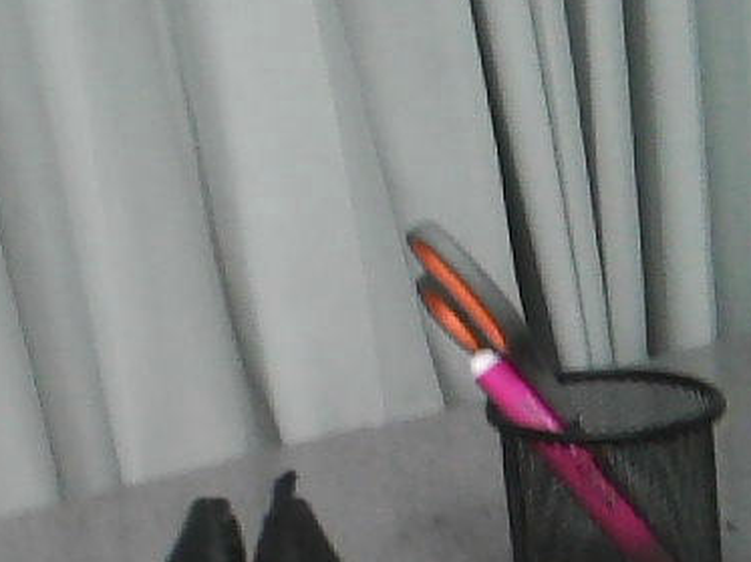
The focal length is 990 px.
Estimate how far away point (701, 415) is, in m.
0.35
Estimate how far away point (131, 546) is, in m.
0.55
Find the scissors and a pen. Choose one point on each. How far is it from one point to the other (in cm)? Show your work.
Scissors: at (464, 301), depth ≈ 40.4 cm
Pen: at (518, 401), depth ≈ 38.0 cm
Gap in the image plane ≈ 4.1 cm
Depth gap = 40.4 - 38.0 = 2.4 cm
Total distance = √(gap in the image plane² + depth gap²) = √(4.1² + 2.4²) = 4.8 cm
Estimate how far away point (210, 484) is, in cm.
63.0
